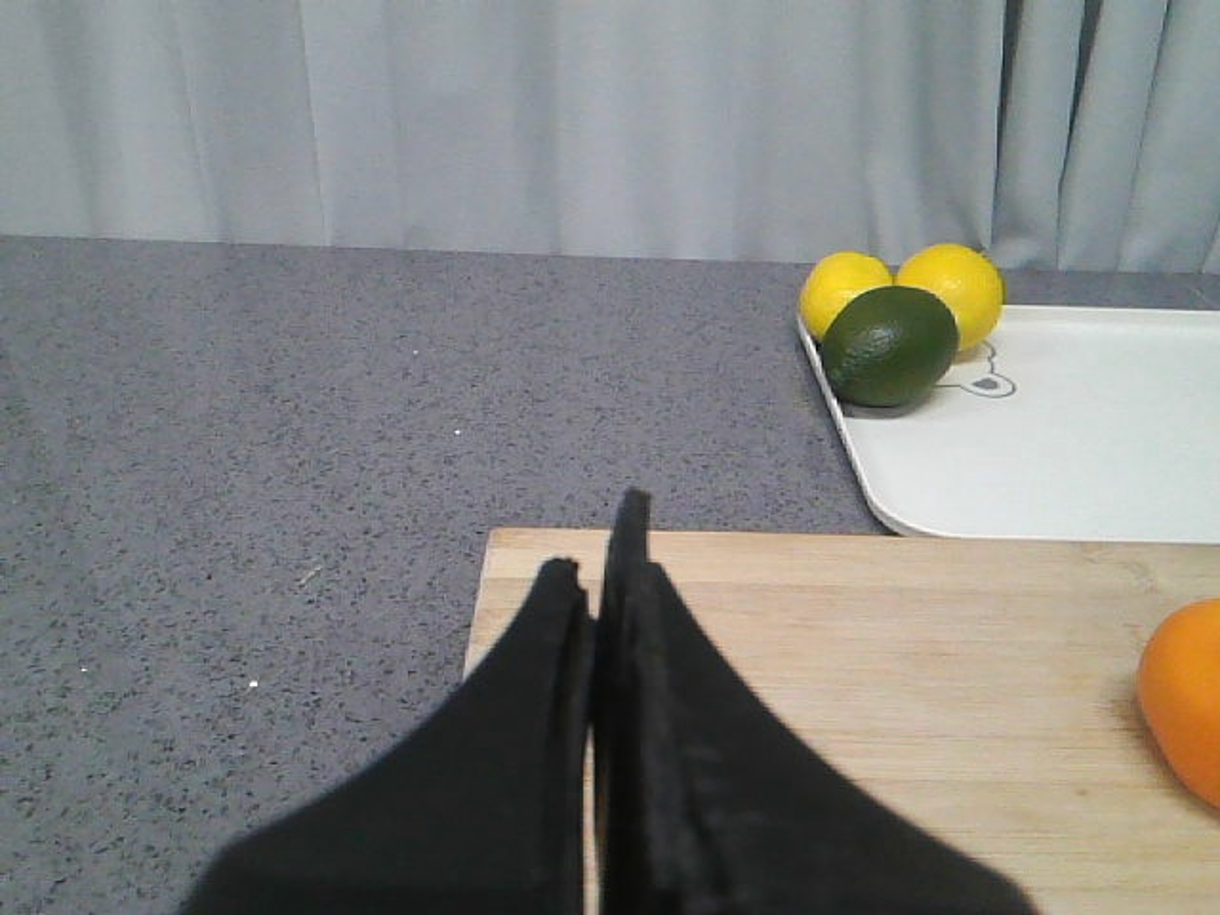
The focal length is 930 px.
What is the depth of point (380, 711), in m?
0.34
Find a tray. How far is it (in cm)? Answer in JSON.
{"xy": [1074, 427], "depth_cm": 53.7}
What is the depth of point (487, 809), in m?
0.07
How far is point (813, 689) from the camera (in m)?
0.34
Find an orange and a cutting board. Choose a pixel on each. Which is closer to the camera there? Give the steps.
Orange: pixel (1179, 666), depth: about 30.1 cm
Cutting board: pixel (955, 671), depth: about 34.9 cm
Compare the depths: 30.1 < 34.9
Closer: orange
